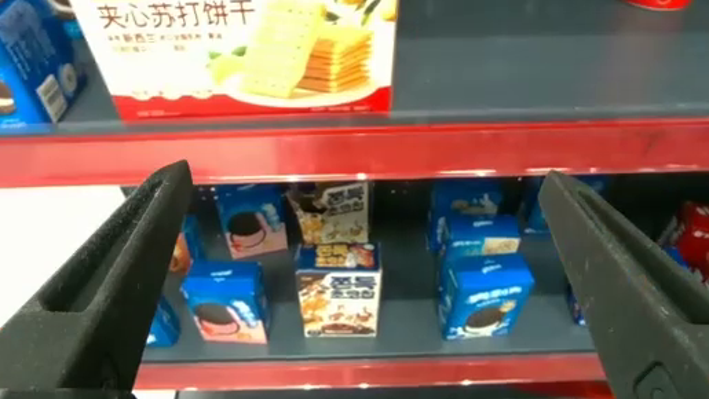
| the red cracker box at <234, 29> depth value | 28 cm |
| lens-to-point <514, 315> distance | 63 cm |
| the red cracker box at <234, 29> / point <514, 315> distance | 53 cm |
